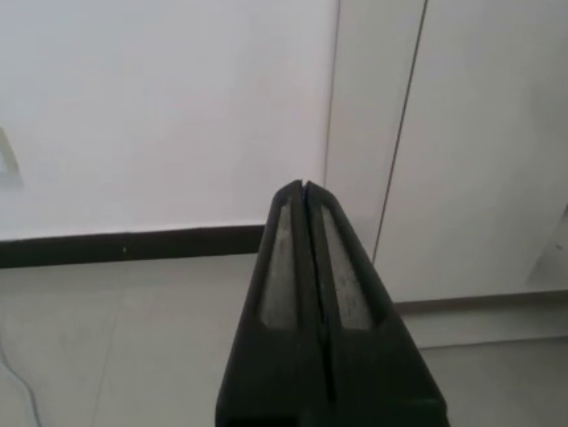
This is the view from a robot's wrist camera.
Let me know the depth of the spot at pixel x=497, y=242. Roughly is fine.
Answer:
507 millimetres
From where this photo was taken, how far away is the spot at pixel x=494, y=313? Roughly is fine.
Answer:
675 millimetres
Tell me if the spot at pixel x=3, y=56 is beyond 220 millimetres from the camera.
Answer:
Yes
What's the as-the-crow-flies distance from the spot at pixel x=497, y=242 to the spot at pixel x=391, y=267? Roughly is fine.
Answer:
127 millimetres
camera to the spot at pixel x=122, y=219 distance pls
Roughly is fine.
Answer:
681 millimetres
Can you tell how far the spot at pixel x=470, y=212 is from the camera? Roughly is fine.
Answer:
469 millimetres
